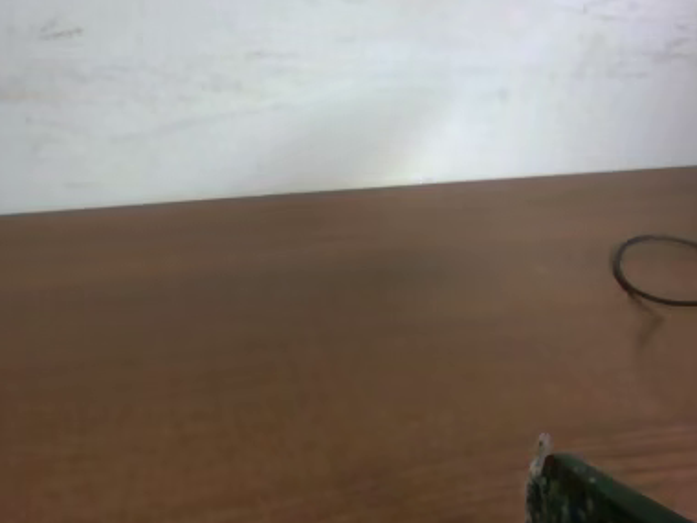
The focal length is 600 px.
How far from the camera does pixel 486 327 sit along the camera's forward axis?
17.65 inches

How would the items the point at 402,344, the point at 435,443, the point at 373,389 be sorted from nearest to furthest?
1. the point at 435,443
2. the point at 373,389
3. the point at 402,344

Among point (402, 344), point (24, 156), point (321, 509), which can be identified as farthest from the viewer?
point (24, 156)

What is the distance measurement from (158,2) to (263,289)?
283 millimetres

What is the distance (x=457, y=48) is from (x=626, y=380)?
15.01 inches

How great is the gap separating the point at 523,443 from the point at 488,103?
0.434 m

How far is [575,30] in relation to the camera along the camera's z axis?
0.675 metres

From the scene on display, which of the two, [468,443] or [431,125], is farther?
[431,125]

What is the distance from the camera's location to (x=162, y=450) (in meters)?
0.312

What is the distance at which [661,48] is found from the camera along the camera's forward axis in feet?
2.365

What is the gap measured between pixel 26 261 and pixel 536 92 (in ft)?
1.833

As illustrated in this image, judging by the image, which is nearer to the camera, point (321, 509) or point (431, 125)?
point (321, 509)

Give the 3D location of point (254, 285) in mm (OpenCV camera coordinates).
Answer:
(-77, 19, 473)

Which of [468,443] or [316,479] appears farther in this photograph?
[468,443]

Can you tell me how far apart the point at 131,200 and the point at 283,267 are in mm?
205

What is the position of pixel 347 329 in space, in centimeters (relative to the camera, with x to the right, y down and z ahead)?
(-0.2, 4.8, 42.9)

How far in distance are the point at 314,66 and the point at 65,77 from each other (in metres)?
0.241

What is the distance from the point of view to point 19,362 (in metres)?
0.364

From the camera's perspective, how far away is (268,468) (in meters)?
0.311

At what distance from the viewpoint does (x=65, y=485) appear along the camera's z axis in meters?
0.285

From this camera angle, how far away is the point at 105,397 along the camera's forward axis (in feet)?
1.126

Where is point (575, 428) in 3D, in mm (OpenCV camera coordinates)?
(129, 97, 365)

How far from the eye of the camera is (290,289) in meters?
0.471
